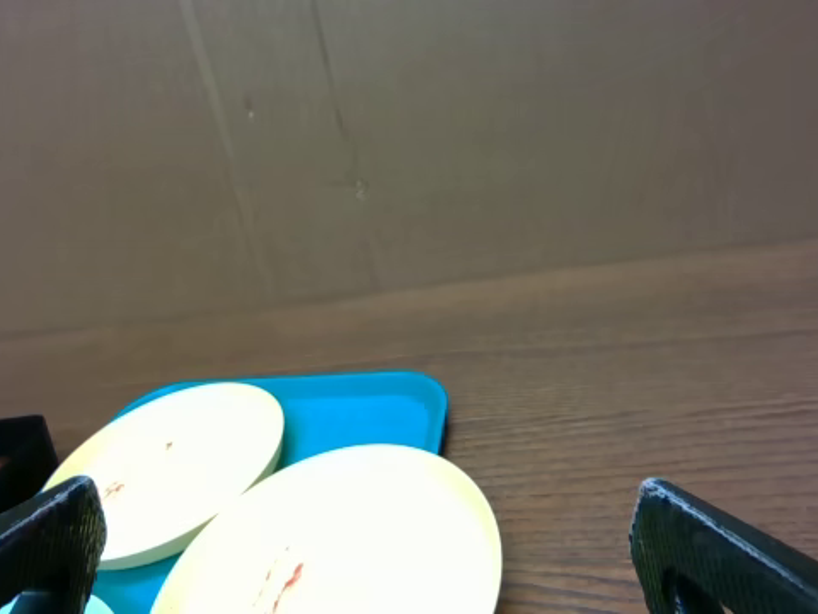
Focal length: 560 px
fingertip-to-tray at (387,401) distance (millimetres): 355
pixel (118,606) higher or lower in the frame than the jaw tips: lower
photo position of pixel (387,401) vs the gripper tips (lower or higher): higher
